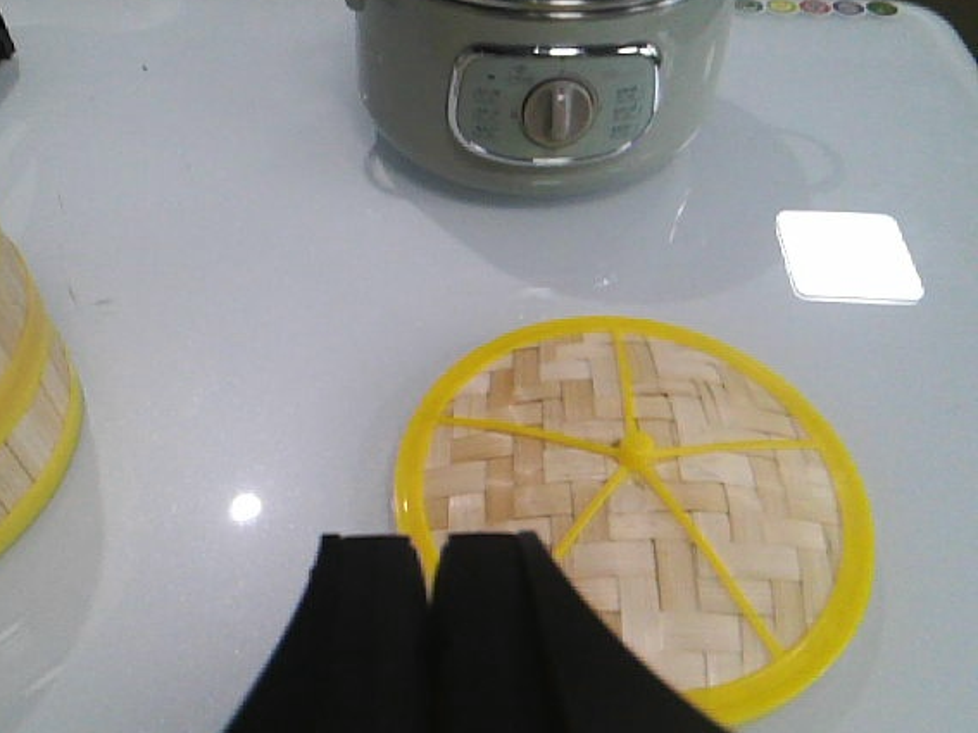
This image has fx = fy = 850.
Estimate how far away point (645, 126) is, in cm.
50.8
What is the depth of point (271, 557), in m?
0.40
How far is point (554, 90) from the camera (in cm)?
47.5
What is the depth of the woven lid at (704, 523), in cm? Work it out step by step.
Physical size ~ 21.7 cm
Edges: (434, 385), (864, 605)
Apparent size = sqrt((864 - 434)**2 + (605 - 385)**2) = 483 px
Depth = focal length * physical size / apparent size = 850 * 21.7 / 483 = 38.2 cm
